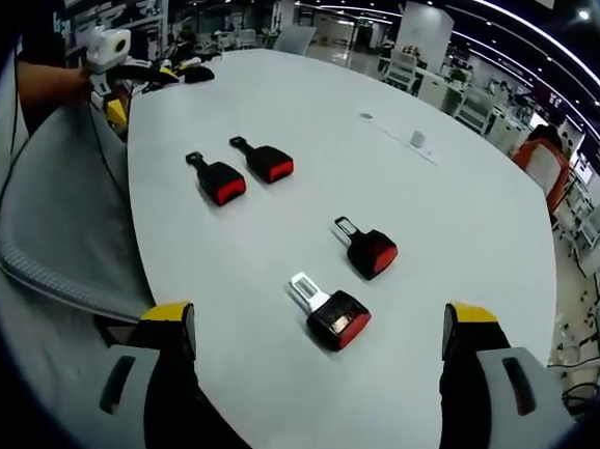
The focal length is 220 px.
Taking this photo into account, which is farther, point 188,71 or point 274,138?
point 188,71

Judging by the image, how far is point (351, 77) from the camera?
40.14 inches

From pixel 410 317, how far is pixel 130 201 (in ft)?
1.486

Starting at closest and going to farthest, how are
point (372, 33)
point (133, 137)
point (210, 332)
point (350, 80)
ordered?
point (210, 332) < point (133, 137) < point (350, 80) < point (372, 33)

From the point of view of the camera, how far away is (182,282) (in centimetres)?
22.5

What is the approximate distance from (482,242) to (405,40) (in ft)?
14.737

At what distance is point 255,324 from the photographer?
209 millimetres

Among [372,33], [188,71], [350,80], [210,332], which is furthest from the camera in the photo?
[372,33]

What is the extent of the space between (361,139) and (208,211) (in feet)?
1.328

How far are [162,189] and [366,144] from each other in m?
0.454

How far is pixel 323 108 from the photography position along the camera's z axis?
0.607m

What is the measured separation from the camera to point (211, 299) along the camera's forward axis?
219 millimetres

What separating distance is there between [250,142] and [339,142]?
20.2cm

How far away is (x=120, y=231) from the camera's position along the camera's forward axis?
258 millimetres

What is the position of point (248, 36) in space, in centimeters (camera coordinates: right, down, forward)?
(-114.7, -393.8, 329.9)

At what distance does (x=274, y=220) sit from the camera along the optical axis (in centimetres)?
30.3

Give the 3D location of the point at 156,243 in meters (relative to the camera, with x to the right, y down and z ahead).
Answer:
(-0.194, 0.027, 0.251)

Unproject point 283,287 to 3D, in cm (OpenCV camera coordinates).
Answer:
(-1.8, 7.1, 24.1)

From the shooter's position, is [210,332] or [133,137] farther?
[133,137]

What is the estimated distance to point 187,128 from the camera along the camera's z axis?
45.5cm

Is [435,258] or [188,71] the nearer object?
[435,258]

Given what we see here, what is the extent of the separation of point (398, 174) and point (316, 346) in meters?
0.373

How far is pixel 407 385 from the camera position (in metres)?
0.171
